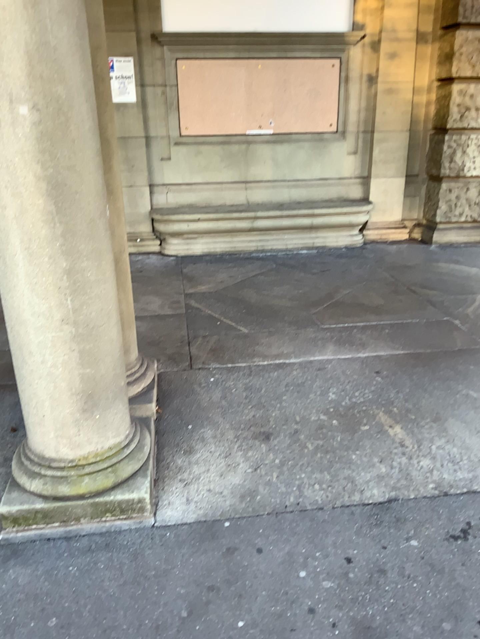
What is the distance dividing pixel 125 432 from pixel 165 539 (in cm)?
45

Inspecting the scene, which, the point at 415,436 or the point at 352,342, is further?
the point at 352,342

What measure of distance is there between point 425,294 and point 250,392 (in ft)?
6.90

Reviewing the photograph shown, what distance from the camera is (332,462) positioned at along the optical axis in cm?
238

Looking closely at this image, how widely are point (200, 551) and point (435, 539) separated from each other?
87 cm

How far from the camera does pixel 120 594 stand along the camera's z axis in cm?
177

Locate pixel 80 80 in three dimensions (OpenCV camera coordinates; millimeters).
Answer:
(-508, -745, 1688)

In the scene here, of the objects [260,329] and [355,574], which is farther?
[260,329]

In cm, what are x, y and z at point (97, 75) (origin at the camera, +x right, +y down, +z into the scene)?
(-46, -78, 172)

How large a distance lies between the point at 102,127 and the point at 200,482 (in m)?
1.48

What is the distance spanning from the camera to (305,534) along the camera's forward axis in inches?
78.6

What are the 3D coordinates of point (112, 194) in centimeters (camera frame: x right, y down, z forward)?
(-45, -42, 189)

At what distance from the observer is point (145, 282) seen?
4.83 metres

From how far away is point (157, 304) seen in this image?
14.0ft

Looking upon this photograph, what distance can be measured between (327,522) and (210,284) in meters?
2.95

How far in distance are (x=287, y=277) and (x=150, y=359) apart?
1.99 m

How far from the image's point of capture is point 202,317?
4016 millimetres

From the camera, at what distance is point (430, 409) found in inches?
109

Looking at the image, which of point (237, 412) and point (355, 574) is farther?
point (237, 412)

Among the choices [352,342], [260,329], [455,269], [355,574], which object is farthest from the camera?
[455,269]

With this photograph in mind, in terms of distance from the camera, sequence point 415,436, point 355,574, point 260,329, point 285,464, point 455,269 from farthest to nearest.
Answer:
point 455,269
point 260,329
point 415,436
point 285,464
point 355,574

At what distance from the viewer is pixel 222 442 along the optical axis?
2.54 meters

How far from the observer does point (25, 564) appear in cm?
190
